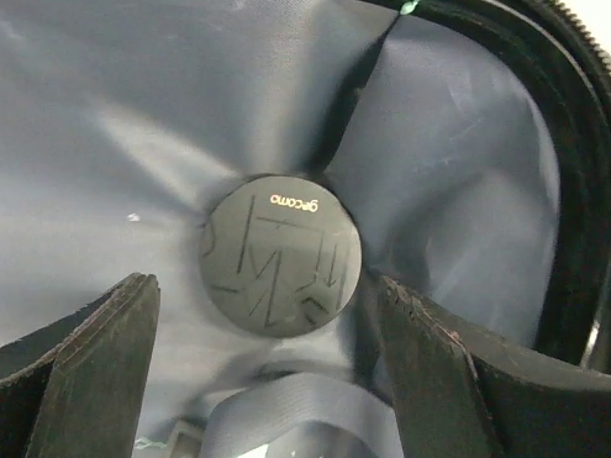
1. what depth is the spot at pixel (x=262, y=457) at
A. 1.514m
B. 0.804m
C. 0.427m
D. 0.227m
D
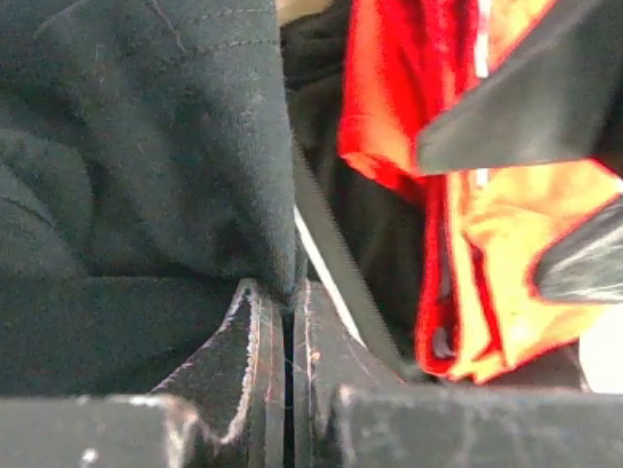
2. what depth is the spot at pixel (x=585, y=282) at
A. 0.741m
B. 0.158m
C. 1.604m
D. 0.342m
B
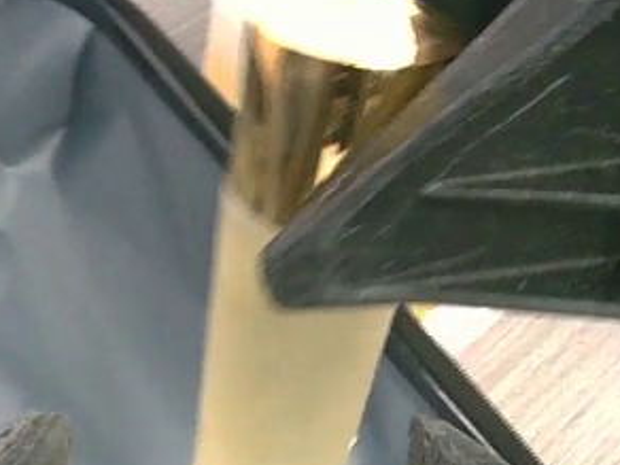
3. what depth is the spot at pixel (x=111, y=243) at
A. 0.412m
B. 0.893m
A
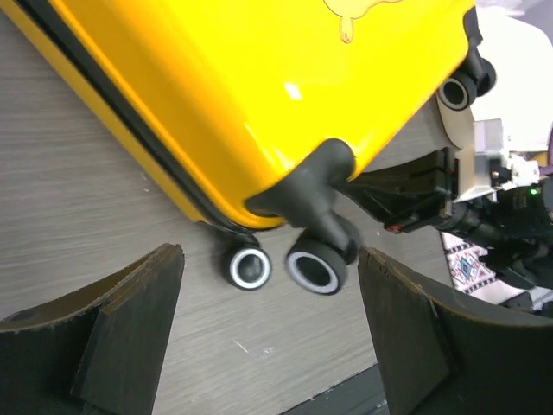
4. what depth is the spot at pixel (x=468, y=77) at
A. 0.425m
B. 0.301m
A
